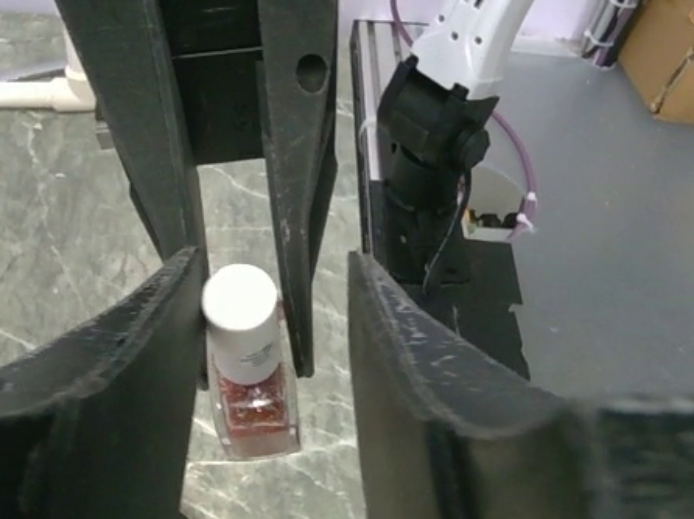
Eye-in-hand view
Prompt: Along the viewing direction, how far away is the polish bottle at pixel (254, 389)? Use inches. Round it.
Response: Around 6 inches.

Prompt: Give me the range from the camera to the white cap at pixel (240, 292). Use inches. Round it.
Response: Around 5 inches.

